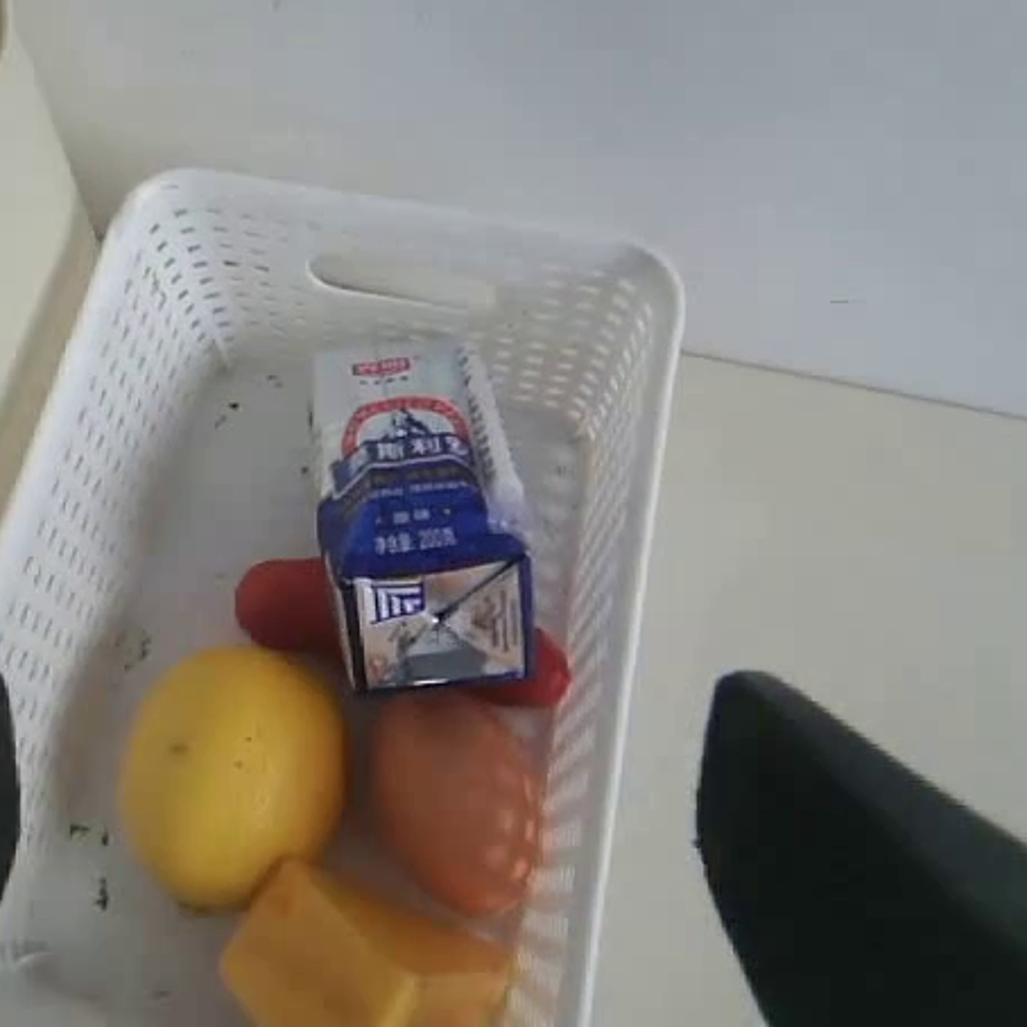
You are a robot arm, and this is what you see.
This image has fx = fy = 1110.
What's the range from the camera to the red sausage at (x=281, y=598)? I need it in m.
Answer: Roughly 0.307 m.
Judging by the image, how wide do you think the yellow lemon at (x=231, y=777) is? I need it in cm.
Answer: About 5.5 cm.
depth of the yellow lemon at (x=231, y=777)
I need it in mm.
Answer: It's 262 mm away.
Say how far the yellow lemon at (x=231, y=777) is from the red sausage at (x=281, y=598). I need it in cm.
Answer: Best guess: 5.8 cm.
